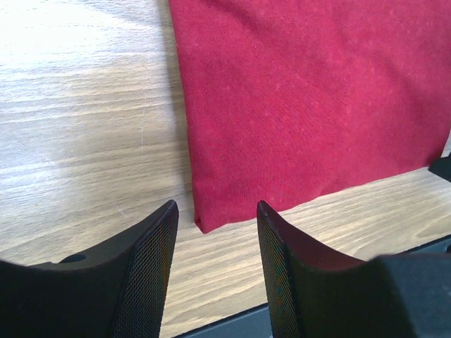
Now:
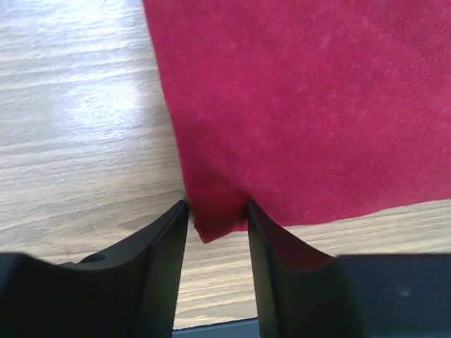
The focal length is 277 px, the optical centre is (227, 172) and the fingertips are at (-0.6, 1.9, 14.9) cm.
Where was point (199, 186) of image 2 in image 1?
[200, 186]
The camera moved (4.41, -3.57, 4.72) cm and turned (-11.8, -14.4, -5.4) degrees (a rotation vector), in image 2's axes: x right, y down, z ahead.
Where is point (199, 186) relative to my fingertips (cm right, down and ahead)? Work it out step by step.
In image 1: (200, 186)
Lens distortion: small
Corrected for the turn = (200, 186) rotated by (11.8, 14.4, 5.4) degrees = (272, 129)
Parallax in x = 272 − 199 = 73 px
Pixels from centre = 272 − 227 = 45 px
Depth = (focal length × move right − pixels from centre × move ahead) / parallax = (277 × 4.41 − 45 × 4.72) / 73 = (1221.57 − 212.4) / 73 = 1009.17 / 73 = 13.8 cm
Right of the camera = (x − centre x) × depth / focal length = (199 − 227) × 13.8 / 277 = -1.4 cm
Down from the camera = (y − centre y) × depth / focal length = (186 − 172) × 13.8 / 277 = 0.7 cm
Offset = (right, down, depth) − fingertips = (-1.4, 0.7, 13.8) − (-0.6, 1.9, 14.9) = (-0.8, -1.2, -1.1) cm
Between the fingers? maybe
